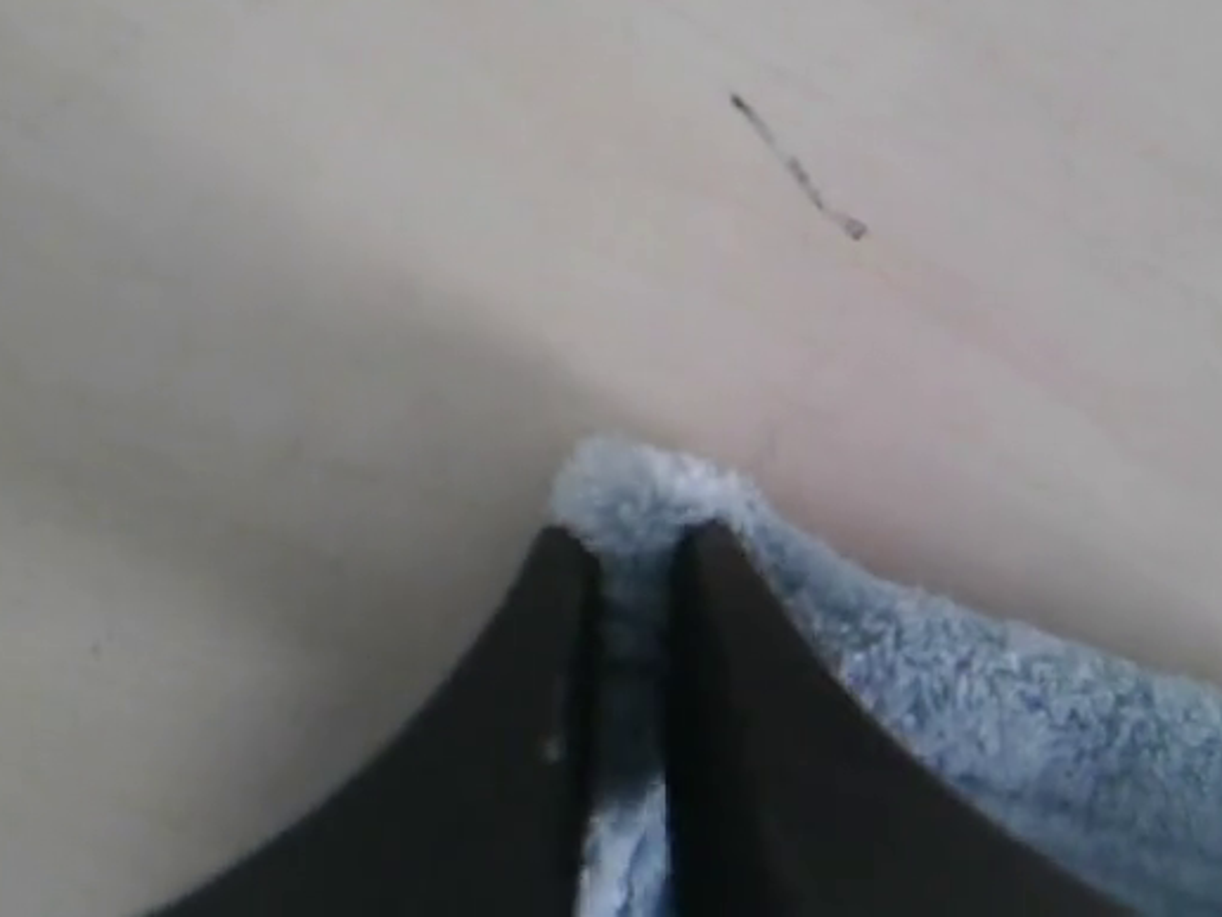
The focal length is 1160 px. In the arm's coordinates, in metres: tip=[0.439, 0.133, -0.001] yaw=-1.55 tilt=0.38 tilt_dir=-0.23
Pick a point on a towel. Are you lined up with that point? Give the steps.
Towel: pixel (1175, 792)
Where the gripper would land: (637, 604)
Gap right in the image ≈ 0.050 m
Gap up in the image ≈ -0.015 m
Image right, in the arm's axes = (cos(yaw), sin(yaw)) = (cos(-1.55), sin(-1.55)) = (0.021, -1.000)
Image up, in the arm's axes = (-sin(yaw), cos(yaw)) = (1.000, 0.021)
Move = gap right × image right + gap up × image up = 0.050 × (0.021, -1.000) + (-0.015) × (1.000, 0.021) = (-0.014, -0.050) m
Goal = tip + move = (0.439, 0.133) + (-0.014, -0.050) = (0.425, 0.083) m
Distance to move = √((-0.014)² + (-0.050)²) = 0.052 m
Lined up (within 0.02 m)? 0.052 ≥ 0.02, so no
